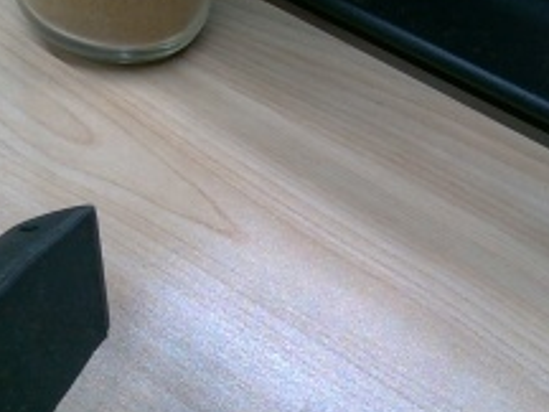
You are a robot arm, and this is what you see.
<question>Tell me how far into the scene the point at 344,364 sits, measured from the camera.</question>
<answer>0.149 m or so.</answer>
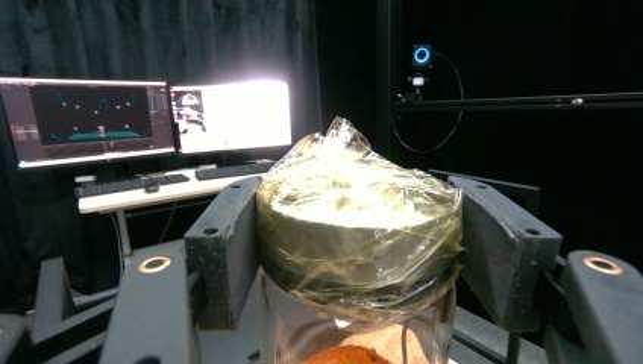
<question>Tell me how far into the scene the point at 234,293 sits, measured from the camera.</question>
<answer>0.077 m or so.</answer>
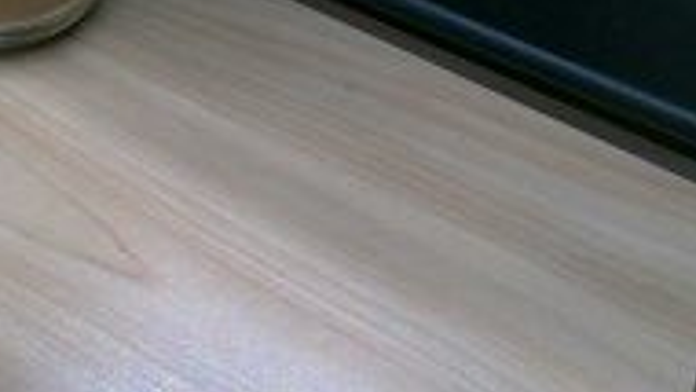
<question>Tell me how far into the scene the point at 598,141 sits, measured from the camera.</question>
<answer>0.244 m or so.</answer>
